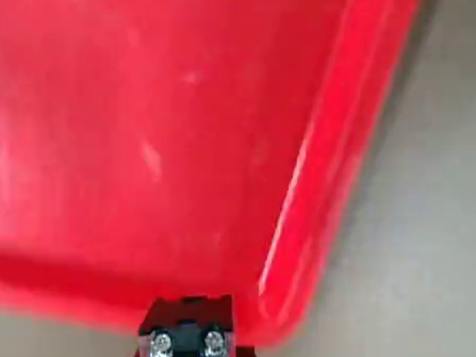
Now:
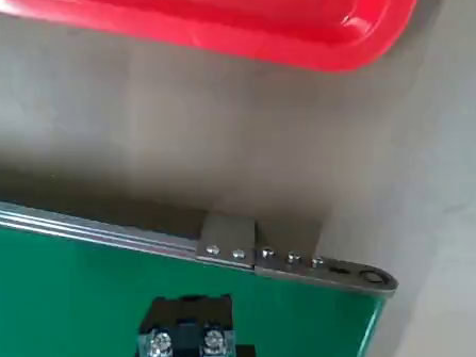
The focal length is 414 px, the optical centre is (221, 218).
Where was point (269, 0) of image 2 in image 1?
[191, 274]
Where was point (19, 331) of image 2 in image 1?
out of view
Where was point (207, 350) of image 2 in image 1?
moved
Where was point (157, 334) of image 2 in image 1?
moved
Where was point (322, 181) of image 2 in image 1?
out of view
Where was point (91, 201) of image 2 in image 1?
out of view
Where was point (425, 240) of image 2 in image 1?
out of view
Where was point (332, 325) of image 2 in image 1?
out of view
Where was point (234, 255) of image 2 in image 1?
out of view
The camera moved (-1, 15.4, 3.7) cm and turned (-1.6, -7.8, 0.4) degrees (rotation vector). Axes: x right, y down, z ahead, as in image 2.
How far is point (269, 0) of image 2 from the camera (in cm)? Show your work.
In image 1: (191, 274)
Lens distortion: small
Without the rotation = (191, 274) rotated by (1.6, 7.8, -0.4) degrees = (248, 262)
Shift in y = 262 - 0 = 262 px
Pixels from centre = 262 - 218 = 44 px
Depth = (focal length × move down - pixels from centre × move ahead) / shift = (414 × 15.4 - 44 × 3.7) / 262 = (6375.6 - 162.8) / 262 = 6212.8 / 262 = 23.7 cm
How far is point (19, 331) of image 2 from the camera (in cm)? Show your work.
In image 1: out of view, so can't triangulate
Depth by eye ≈ 26.3 cm
